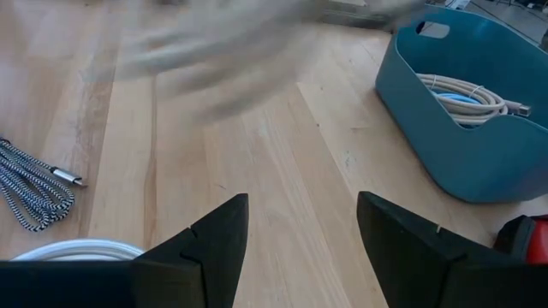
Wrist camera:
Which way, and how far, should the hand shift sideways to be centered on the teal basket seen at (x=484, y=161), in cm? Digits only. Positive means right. 19.4
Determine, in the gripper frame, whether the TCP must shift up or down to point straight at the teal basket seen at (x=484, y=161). down
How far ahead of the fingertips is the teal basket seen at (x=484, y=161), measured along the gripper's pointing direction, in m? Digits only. 0.154
